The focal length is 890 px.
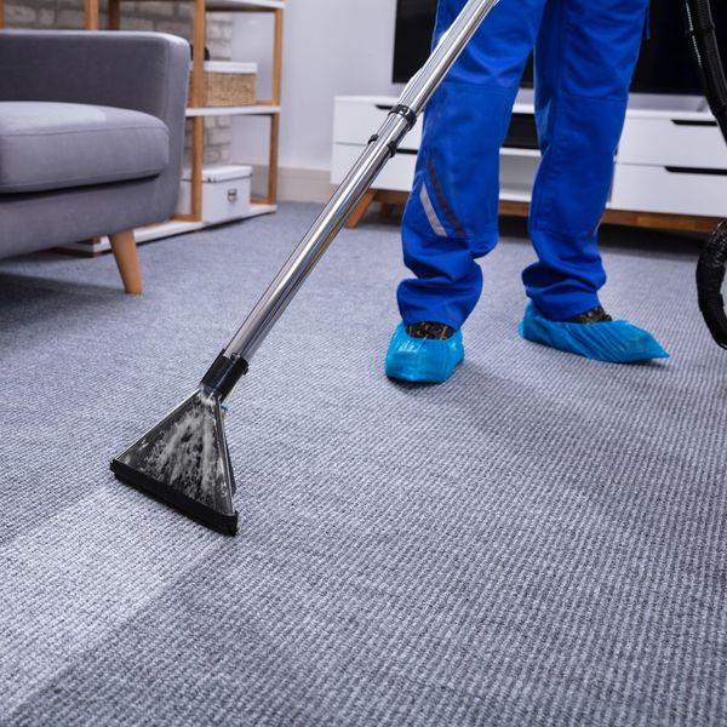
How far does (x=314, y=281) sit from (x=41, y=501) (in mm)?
1205

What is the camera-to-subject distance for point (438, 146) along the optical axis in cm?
135

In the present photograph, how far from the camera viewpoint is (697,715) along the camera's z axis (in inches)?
25.6

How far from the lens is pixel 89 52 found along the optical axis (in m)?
1.83

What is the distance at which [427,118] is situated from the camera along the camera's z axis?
1.38 meters

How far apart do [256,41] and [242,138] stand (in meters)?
0.37

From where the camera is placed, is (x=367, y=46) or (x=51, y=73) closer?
(x=51, y=73)

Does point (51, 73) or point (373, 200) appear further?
point (373, 200)

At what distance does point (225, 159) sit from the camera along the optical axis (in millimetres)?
3361

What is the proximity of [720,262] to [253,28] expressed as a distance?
2544mm

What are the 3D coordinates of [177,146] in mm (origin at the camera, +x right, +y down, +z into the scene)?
(-388, -453, 1864)

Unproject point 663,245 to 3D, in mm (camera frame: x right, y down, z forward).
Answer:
(971, -383, 2896)

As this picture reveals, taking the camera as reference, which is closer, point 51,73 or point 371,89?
point 51,73

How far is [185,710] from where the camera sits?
63 centimetres

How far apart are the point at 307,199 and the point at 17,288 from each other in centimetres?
182

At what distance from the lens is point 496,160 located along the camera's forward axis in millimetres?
1384

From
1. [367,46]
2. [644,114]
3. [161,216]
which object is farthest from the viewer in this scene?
[367,46]

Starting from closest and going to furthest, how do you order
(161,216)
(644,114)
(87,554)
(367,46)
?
(87,554) < (161,216) < (644,114) < (367,46)

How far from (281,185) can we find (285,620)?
2.95 m

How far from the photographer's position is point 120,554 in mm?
831

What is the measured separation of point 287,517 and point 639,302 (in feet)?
4.50

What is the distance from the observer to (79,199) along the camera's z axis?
5.25ft

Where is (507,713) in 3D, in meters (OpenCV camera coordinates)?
(0.10, 0.25, 0.64)
